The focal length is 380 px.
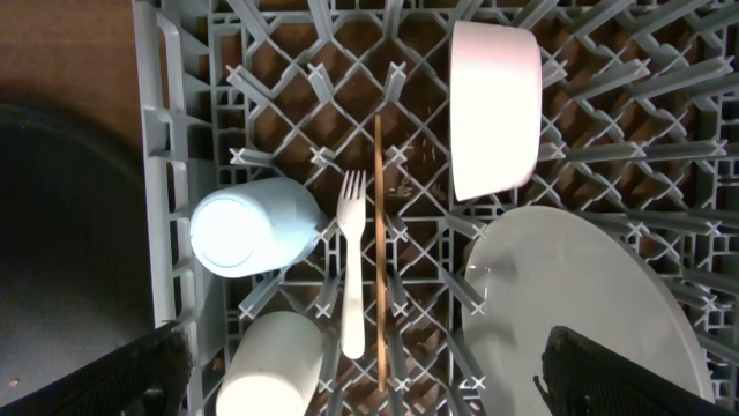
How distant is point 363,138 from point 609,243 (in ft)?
0.655

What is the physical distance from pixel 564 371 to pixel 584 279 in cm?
16.2

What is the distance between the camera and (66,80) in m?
0.337

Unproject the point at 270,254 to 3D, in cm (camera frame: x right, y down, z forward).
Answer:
(-6.1, 3.1, 24.1)

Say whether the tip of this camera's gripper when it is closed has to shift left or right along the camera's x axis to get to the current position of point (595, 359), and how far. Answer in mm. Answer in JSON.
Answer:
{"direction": "right", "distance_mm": 46}

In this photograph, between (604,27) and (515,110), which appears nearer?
(515,110)

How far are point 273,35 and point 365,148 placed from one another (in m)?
0.125

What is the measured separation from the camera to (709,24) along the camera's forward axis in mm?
304

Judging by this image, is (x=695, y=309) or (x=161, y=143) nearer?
(x=161, y=143)

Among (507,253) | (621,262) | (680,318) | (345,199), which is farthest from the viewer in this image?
(345,199)

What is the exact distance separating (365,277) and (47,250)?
295 mm

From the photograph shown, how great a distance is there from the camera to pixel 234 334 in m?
0.332

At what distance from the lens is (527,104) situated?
0.209 m

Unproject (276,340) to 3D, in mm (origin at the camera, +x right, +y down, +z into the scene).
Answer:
(-67, 100, 280)

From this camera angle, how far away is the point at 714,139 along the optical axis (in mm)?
319

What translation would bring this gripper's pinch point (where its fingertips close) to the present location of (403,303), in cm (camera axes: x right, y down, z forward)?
(3.2, 4.7, 22.3)

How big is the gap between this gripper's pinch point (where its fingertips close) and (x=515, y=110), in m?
0.168

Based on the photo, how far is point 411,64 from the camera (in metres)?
0.322

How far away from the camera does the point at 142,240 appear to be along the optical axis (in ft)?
1.121

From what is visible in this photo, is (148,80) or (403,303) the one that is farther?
(403,303)

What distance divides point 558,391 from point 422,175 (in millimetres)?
253

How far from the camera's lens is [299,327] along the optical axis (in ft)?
0.992

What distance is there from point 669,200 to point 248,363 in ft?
1.235

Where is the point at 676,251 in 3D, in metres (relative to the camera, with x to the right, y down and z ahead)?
(0.276, 0.039, 0.330)

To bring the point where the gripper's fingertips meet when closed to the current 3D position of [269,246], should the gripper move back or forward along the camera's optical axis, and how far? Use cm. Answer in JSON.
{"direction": "forward", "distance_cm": 14.2}

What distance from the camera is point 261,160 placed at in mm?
293

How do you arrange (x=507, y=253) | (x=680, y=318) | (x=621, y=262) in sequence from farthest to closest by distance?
1. (x=507, y=253)
2. (x=621, y=262)
3. (x=680, y=318)
